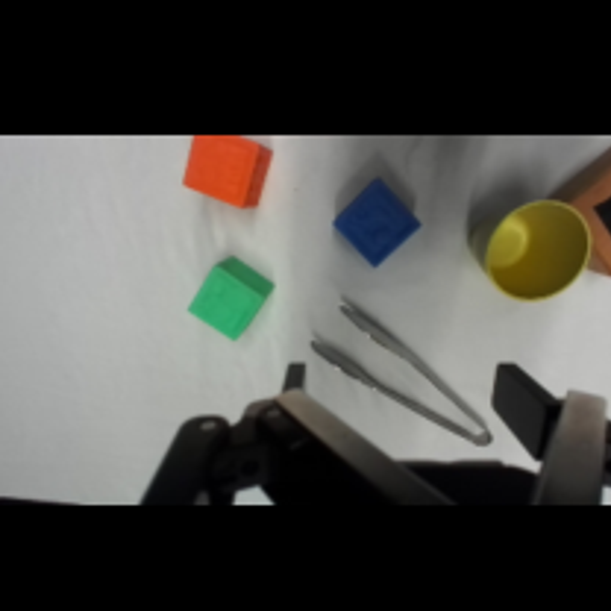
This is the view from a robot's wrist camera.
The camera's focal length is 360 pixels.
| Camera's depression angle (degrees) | 73 |
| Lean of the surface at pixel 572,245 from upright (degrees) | 8 |
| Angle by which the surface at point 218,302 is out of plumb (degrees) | 89 |
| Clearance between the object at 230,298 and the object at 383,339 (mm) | 67 |
